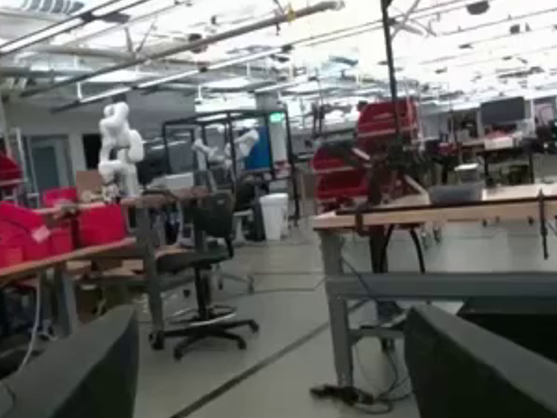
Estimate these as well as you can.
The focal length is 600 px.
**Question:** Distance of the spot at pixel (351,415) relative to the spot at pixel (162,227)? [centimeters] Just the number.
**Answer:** 183.1

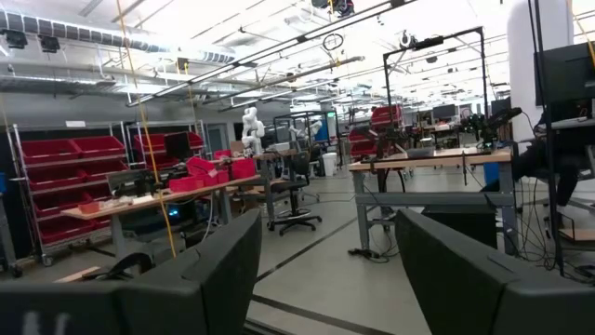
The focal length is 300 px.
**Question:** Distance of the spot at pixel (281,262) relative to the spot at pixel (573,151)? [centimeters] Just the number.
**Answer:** 234.1

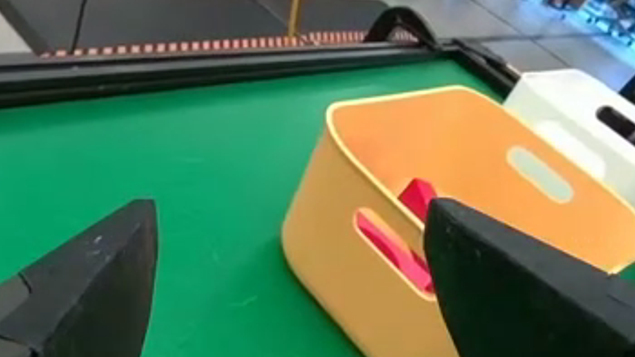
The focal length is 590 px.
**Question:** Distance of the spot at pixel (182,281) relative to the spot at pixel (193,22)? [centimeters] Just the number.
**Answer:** 234.3

